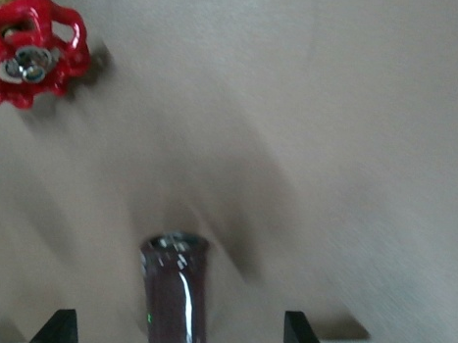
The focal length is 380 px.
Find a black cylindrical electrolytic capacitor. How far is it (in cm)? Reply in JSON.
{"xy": [176, 255], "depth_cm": 16.0}
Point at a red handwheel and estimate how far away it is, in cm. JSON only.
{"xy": [29, 61], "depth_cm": 14.0}
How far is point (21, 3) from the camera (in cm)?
12.3
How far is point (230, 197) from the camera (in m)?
0.174
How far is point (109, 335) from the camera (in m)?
0.197
